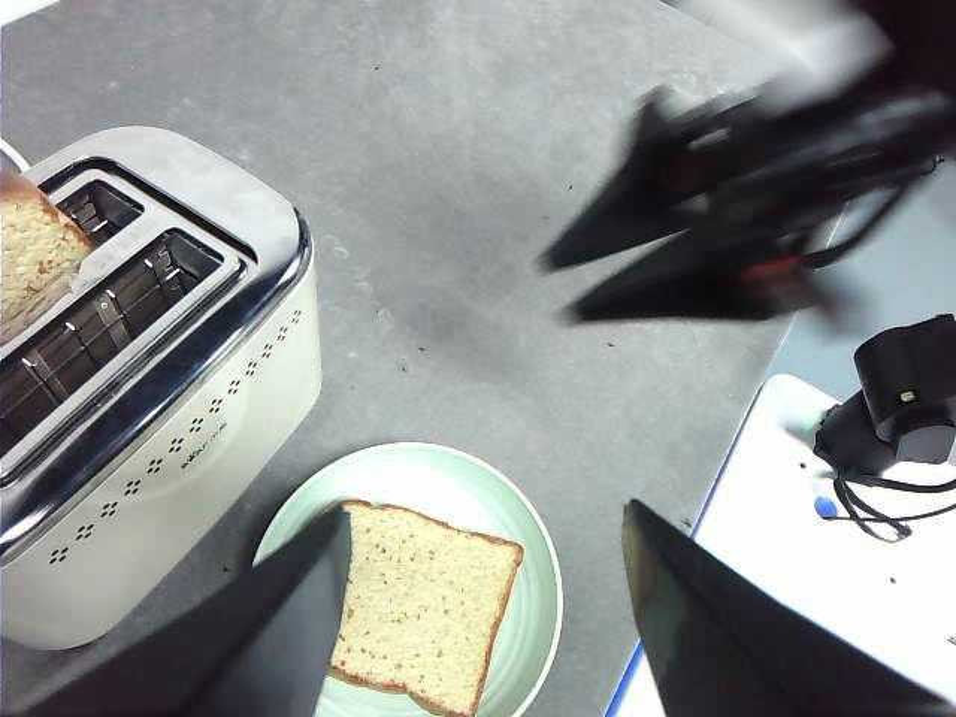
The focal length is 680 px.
> Is the mint-green plate at pixel (439, 481) at a larger or smaller distance from the camera than the toaster? Say farther or closer.
farther
> State whether the mint-green plate at pixel (439, 481) lies to the right or left of the toaster as seen in the image.
right
> In the camera image, is the toaster up or down from the bread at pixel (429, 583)?
up
> Imagine someone sliding the bread over to the toaster. Right or left, in the image?
left
